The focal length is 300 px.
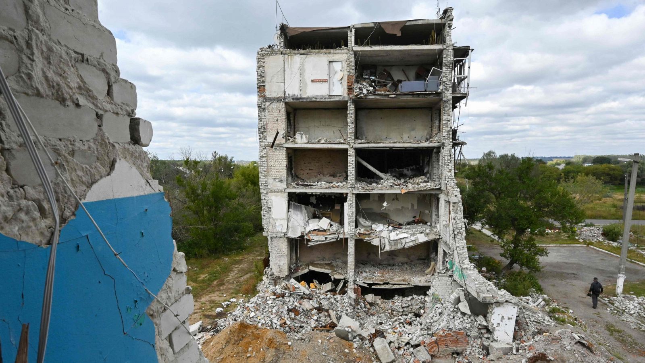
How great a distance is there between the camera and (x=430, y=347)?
906 centimetres

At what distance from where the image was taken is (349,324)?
10.3 meters

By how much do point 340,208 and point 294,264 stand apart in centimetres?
366

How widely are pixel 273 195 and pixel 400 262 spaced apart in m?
7.42

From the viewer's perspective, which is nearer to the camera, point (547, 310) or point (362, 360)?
point (362, 360)

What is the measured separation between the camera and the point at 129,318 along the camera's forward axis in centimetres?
252

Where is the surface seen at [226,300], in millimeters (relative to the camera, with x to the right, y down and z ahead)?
(-4309, 5343, 13445)

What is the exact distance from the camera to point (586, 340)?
9.05m

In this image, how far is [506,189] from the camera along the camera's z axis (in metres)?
15.6

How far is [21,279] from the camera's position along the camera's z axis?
170cm

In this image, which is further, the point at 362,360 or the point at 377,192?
the point at 377,192

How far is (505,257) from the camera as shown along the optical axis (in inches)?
619

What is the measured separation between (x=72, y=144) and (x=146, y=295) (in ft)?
4.75

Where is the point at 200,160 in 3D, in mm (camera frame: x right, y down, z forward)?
(-8861, -1514, 21781)

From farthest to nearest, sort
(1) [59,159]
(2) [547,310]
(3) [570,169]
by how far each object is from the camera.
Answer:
(3) [570,169] → (2) [547,310] → (1) [59,159]

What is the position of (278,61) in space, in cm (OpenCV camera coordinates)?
(-189, -519, 1288)

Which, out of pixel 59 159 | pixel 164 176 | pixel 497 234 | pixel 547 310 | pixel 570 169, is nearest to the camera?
pixel 59 159

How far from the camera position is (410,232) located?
13023 millimetres

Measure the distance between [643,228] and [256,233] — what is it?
105 ft

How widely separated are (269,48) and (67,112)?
1203cm

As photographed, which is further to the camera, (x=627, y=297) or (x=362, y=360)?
(x=627, y=297)

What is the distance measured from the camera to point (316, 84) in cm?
1291

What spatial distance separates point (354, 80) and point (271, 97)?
146 inches
